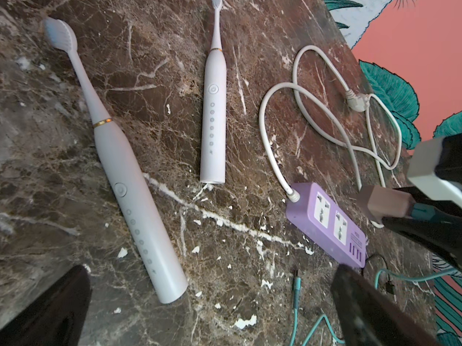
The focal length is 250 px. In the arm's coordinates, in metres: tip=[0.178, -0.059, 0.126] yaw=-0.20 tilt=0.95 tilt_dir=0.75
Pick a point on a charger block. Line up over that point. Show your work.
Charger block: pixel (316, 215)
Where the gripper would land: (109, 243)
Error right in the picture ≈ 0.240 m
Error up in the picture ≈ 0.014 m
Picture right, in the arm's axes = (cos(yaw), sin(yaw)) = (cos(-0.20), sin(-0.20)) = (0.980, -0.199)
Picture up, in the arm's axes = (-sin(yaw), cos(yaw)) = (0.199, 0.980)
Move = error right × picture right + error up × picture up = 0.240 × (0.980, -0.199) + 0.014 × (0.199, 0.980) = (0.238, -0.034) m
Goal = tip + move = (0.178, -0.059) + (0.238, -0.034) = (0.416, -0.093) m
Length of the move = √(0.238² + (-0.034)²) = 0.240 m
Lined up before moving (within 0.02 m)? 0.240 ≥ 0.02, so no
